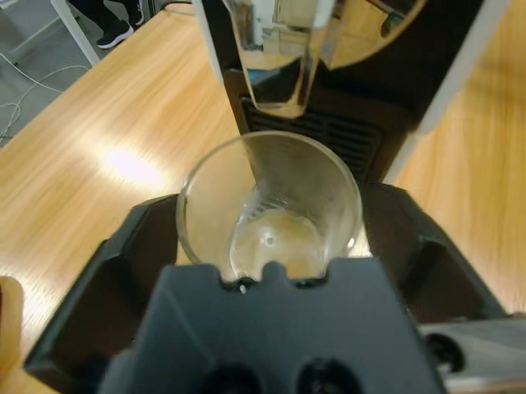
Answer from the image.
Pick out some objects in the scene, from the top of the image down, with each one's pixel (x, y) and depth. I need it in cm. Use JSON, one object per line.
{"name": "black sneaker", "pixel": [121, 30], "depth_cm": 179.5}
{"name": "white cable", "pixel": [16, 113], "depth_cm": 154.1}

